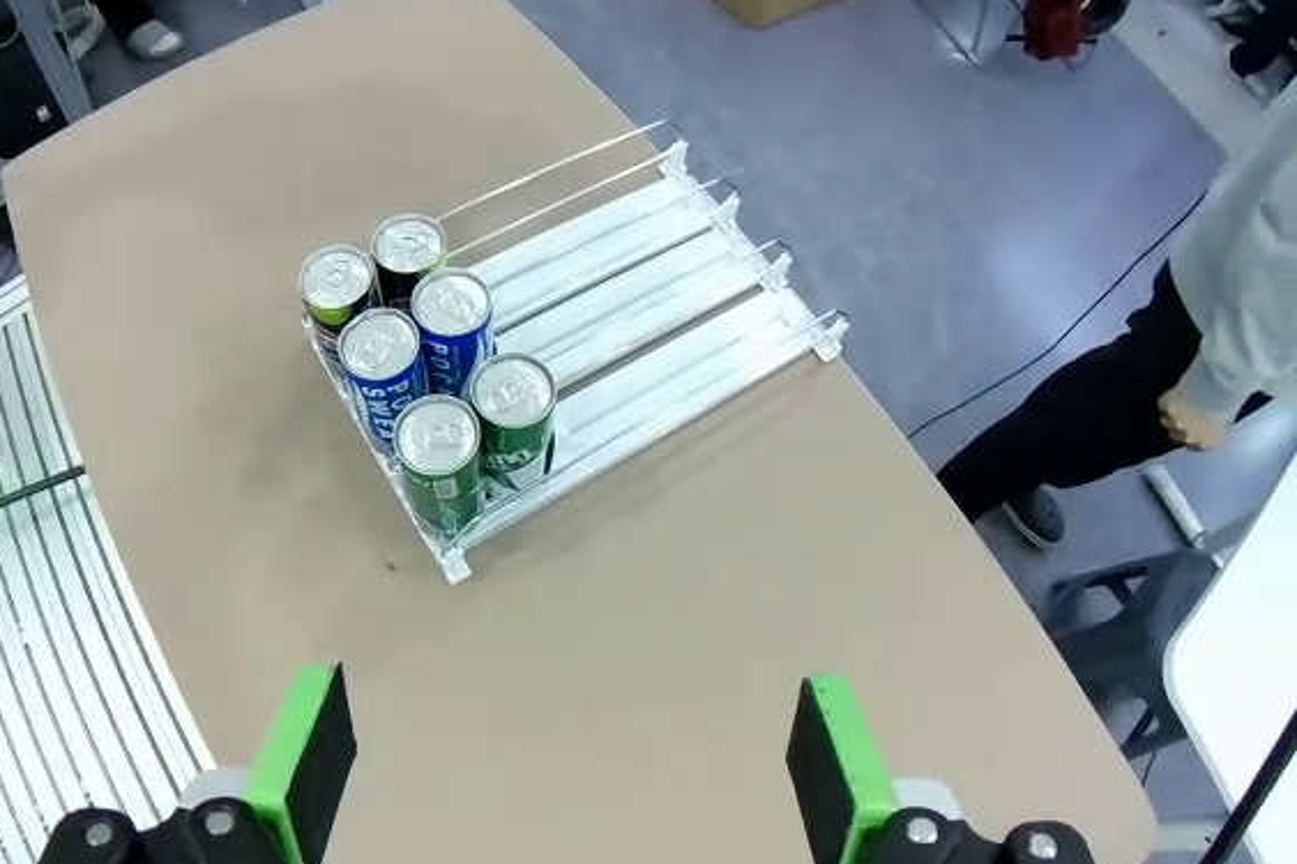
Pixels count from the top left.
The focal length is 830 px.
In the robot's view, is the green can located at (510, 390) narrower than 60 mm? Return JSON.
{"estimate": true}
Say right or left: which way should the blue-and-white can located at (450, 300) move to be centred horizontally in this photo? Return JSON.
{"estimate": "right"}
